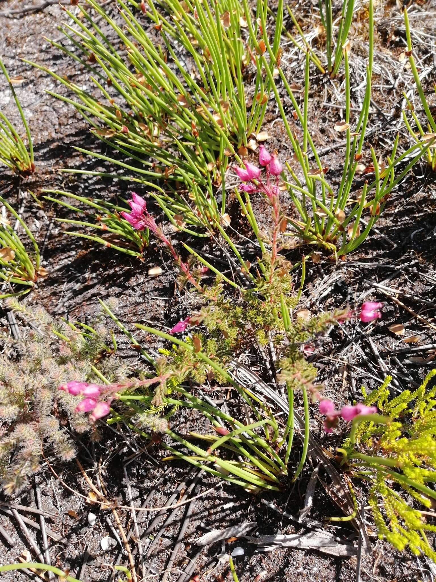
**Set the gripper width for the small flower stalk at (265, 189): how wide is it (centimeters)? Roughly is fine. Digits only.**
3

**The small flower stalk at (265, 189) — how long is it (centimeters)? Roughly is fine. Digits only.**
9

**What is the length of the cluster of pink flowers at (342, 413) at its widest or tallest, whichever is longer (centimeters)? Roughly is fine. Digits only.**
3

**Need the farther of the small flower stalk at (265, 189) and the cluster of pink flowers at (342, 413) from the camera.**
small flower stalk

